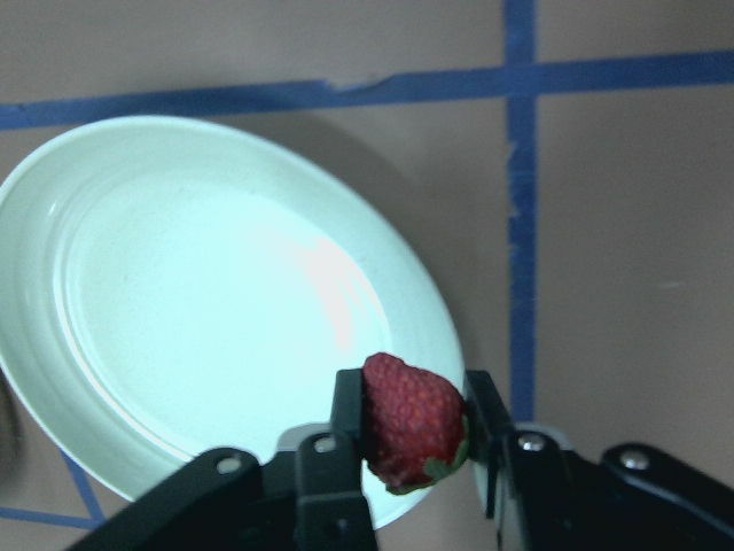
Compute the up-down displacement of the plate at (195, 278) from the gripper's pointing axis in the gripper's frame.
Answer:
2.4 centimeters up
Relative to the hand, does the plate fall on the left or right?
Answer:
Left
Distance from the end of the fingers to the strawberry, please.
Answer:
2.6 centimeters
